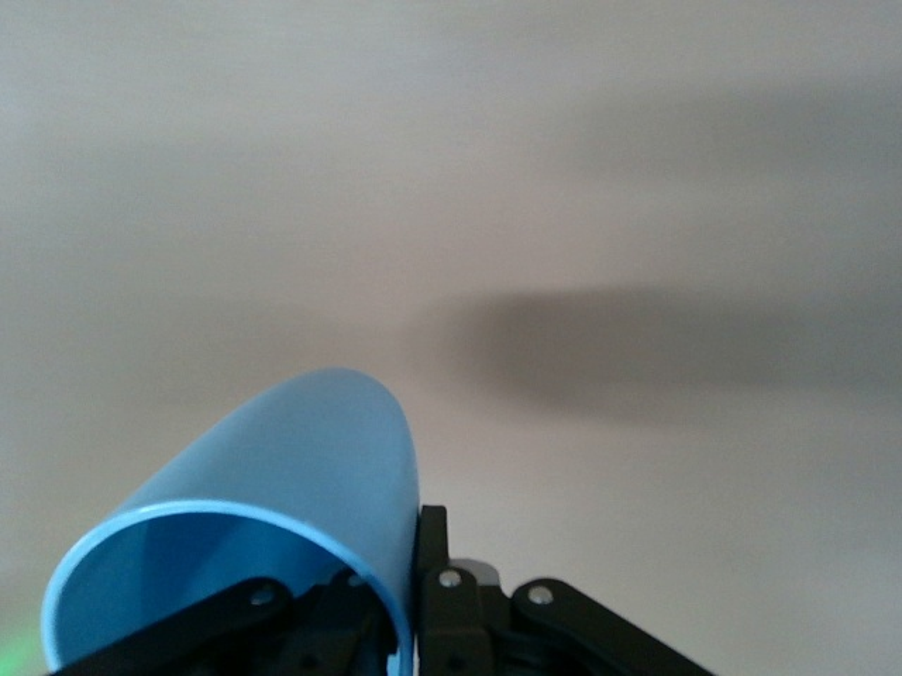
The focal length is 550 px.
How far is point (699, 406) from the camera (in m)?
0.29
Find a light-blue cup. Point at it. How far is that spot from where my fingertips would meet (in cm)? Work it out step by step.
Where the fingertips would meet: pixel (418, 538), depth ≈ 16.4 cm
Light-blue cup: pixel (296, 492), depth ≈ 12.1 cm
Ahead = object depth − fingertip depth = 12.1 − 16.4 = -4.3 cm
Right of the fingertips ≈ -2.4 cm
Down from the fingertips ≈ -2.6 cm
Total distance = √(ahead² + right² + down²) = √((-4.3)² + (-2.4)² + (-2.6)²) = 5.6 cm
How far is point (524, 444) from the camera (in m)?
0.33
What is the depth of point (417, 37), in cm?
23.7
